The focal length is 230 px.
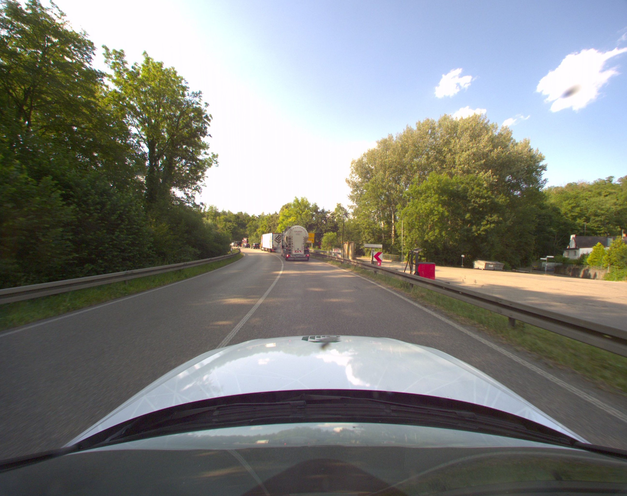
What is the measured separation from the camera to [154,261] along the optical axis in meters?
13.8

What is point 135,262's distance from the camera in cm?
1110

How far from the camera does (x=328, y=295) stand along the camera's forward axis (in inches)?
288

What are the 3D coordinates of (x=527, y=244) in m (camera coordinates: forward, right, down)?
(57.36, 51.19, -0.46)

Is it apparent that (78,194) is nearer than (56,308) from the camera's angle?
No

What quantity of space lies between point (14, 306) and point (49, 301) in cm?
69

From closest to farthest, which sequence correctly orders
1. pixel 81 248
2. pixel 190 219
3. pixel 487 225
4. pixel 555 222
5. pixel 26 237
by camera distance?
pixel 26 237
pixel 81 248
pixel 190 219
pixel 487 225
pixel 555 222

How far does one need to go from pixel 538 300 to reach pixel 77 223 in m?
18.5

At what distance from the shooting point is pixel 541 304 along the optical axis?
9.48 metres

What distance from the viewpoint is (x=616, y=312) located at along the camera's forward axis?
8.52 meters

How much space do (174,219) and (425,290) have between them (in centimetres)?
1836

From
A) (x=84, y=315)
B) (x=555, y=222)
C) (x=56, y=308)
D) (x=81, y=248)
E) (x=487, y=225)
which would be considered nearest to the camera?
(x=84, y=315)

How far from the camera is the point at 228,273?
542 inches

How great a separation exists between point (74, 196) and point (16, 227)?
2.99 meters

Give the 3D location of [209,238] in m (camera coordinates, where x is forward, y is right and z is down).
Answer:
(19.59, -9.05, -0.64)

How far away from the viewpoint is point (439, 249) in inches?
1536

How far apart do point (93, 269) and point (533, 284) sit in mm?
24943

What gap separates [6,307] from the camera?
18.2 feet

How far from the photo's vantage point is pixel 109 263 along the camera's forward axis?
929cm

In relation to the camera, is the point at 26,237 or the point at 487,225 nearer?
the point at 26,237

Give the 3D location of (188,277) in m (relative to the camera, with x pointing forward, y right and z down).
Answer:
(11.90, -6.57, 1.54)

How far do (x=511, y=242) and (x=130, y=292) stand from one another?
63.6 metres
